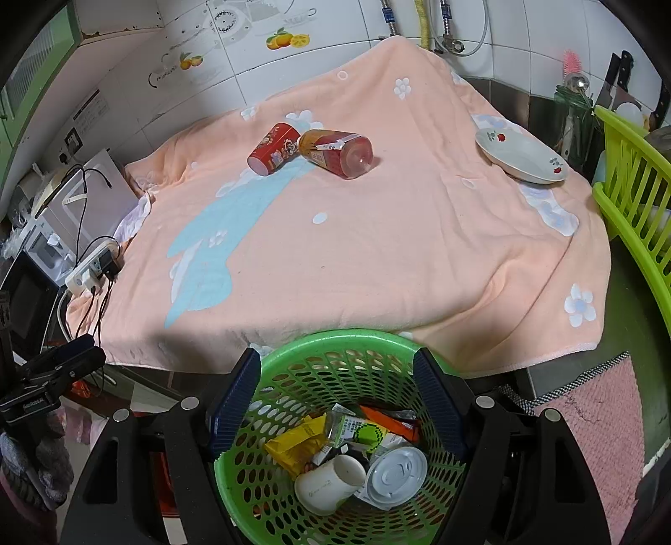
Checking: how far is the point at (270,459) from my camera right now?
0.281 meters.
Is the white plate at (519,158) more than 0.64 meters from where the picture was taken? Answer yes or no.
No
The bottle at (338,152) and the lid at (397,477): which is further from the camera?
The more distant is the bottle.
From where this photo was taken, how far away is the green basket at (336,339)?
About 0.265 meters from the camera.
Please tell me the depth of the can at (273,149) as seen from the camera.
About 0.442 meters from the camera.
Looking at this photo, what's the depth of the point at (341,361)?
It's 0.302 meters away.
